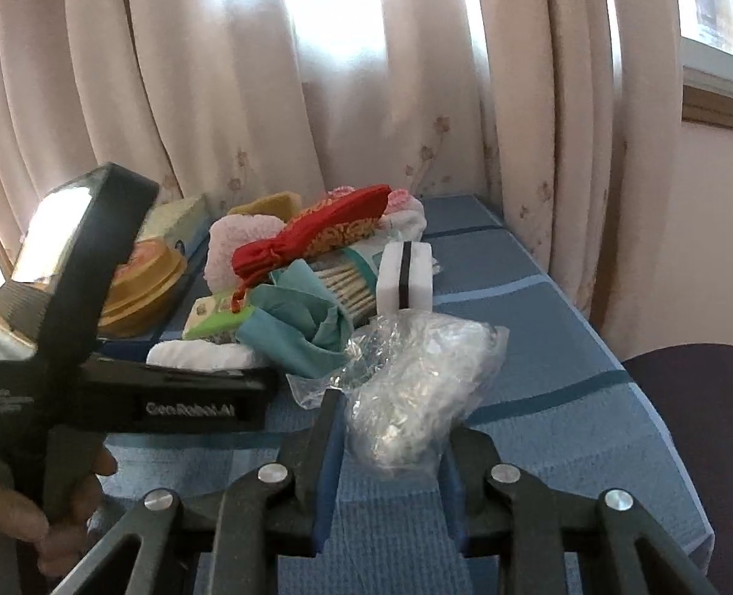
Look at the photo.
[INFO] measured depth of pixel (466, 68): 0.342 m.
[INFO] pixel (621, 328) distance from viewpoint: 0.418 m.
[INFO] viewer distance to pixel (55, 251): 0.102 m.
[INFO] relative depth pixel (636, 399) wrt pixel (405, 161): -0.261 m.
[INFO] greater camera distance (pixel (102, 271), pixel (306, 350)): Pixel (306, 350).
